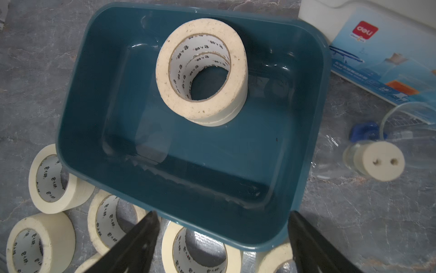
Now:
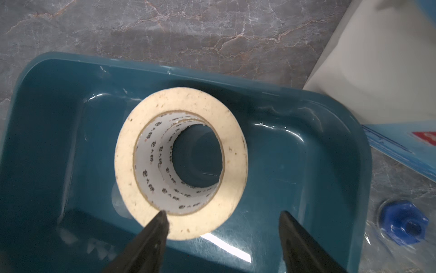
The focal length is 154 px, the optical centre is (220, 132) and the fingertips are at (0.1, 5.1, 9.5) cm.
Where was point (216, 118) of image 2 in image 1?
[226, 37]
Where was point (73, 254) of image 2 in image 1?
[113, 159]
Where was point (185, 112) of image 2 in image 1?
[206, 34]
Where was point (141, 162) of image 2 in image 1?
[173, 72]
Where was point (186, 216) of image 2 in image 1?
[203, 102]
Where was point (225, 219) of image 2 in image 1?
[229, 102]
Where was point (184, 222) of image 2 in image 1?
[201, 106]
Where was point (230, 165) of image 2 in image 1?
[234, 67]
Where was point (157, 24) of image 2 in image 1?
out of view
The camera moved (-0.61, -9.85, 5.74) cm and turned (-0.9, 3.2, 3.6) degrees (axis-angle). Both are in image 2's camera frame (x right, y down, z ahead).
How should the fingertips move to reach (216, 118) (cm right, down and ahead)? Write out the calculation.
Same point in image 1: (226, 37)
Lens distortion: small, but non-square pixels can throw off triangulation
Depth by eye ~ 12.5 cm
Right of the camera = (x - centre x) * depth / focal length = (216 - 220) * 12.5 / 154 = -0.3 cm
Down from the camera = (y - centre y) * depth / focal length = (118 - 132) * 12.5 / 154 = -1.1 cm
From the fingertips = (right, down, depth) - fingertips = (-0.3, -1.1, 12.5) - (0.1, 5.1, 9.5) = (-0.4, -6.2, 3.0) cm
Is that point where the fingertips would close? no
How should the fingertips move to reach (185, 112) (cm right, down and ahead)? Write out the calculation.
Same point in image 1: (206, 34)
Lens distortion: small, but non-square pixels can throw off triangulation
Depth by eye ~ 12.9 cm
Right of the camera = (x - centre x) * depth / focal length = (185 - 220) * 12.9 / 154 = -2.9 cm
Down from the camera = (y - centre y) * depth / focal length = (112 - 132) * 12.9 / 154 = -1.7 cm
From the fingertips = (right, down, depth) - fingertips = (-2.9, -1.7, 12.9) - (0.1, 5.1, 9.5) = (-3.0, -6.8, 3.4) cm
Is that point where the fingertips would close? no
